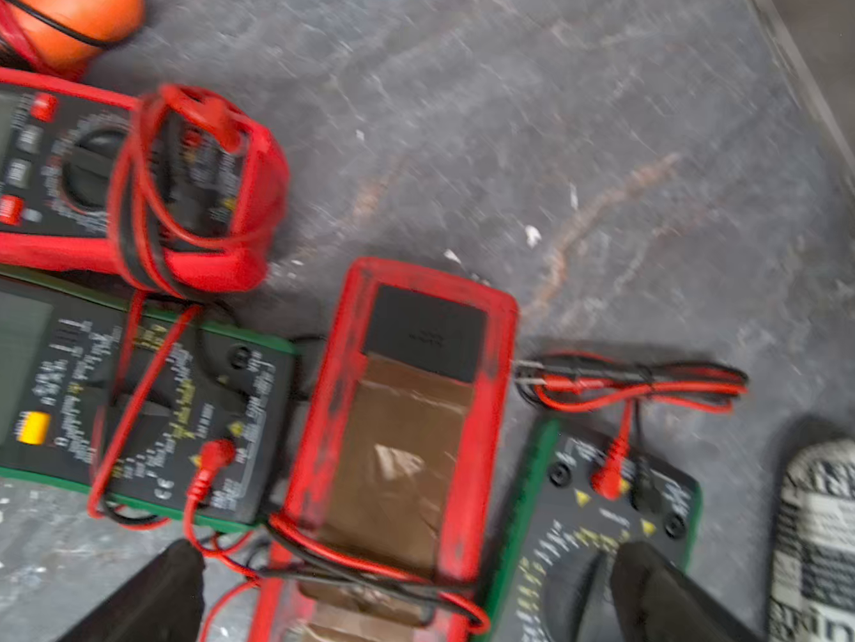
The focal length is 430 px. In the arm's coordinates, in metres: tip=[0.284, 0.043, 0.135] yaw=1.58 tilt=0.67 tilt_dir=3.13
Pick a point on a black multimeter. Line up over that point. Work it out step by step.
Black multimeter: at (11, 394)
Where the gripper would land: (415, 488)
Offset right in the picture: about -0.180 m
Offset up in the picture: about 0.035 m
Picture right, in the arm's axes = (cos(yaw), sin(yaw)) = (cos(1.58), sin(1.58)) = (-0.009, 1.000)
Picture up, in the arm's axes = (-sin(yaw), cos(yaw)) = (-1.000, -0.009)
Move = offset right * picture right + offset up * picture up = -0.180 * (-0.009, 1.000) + 0.035 * (-1.000, -0.009) = (-0.033, -0.180) m
Target = tip + move = (0.284, 0.043) + (-0.033, -0.180) = (0.251, -0.137) m
Length of the move = sqrt((-0.033)^2 + (-0.180)^2) = 0.183 m
Lined up before moving (within 0.02 m)? 0.183 >= 0.02, so no
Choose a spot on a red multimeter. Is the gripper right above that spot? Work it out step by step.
Red multimeter: at (32, 171)
Where the gripper would land: (415, 488)
Offset right in the picture: about -0.168 m
Offset up in the picture: about 0.124 m
Picture right, in the arm's axes = (cos(yaw), sin(yaw)) = (cos(1.58), sin(1.58)) = (-0.009, 1.000)
Picture up, in the arm's axes = (-sin(yaw), cos(yaw)) = (-1.000, -0.009)
Move = offset right * picture right + offset up * picture up = -0.168 * (-0.009, 1.000) + 0.124 * (-1.000, -0.009) = (-0.122, -0.169) m
Target = tip + move = (0.284, 0.043) + (-0.122, -0.169) = (0.162, -0.126) m
Length of the move = sqrt((-0.122)^2 + (-0.169)^2) = 0.208 m
Lined up (within 0.02 m)? 0.208 >= 0.02, so no
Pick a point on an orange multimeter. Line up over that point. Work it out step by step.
Orange multimeter: at (28, 0)
Where the gripper would land: (415, 488)
Offset right in the picture: about -0.190 m
Offset up in the picture: about 0.211 m
Picture right, in the arm's axes = (cos(yaw), sin(yaw)) = (cos(1.58), sin(1.58)) = (-0.009, 1.000)
Picture up, in the arm's axes = (-sin(yaw), cos(yaw)) = (-1.000, -0.009)
Move = offset right * picture right + offset up * picture up = -0.190 * (-0.009, 1.000) + 0.211 * (-1.000, -0.009) = (-0.209, -0.192) m
Target = tip + move = (0.284, 0.043) + (-0.209, -0.192) = (0.075, -0.149) m
Length of the move = sqrt((-0.209)^2 + (-0.192)^2) = 0.284 m
Lined up before moving (within 0.02 m)? 0.284 >= 0.02, so no
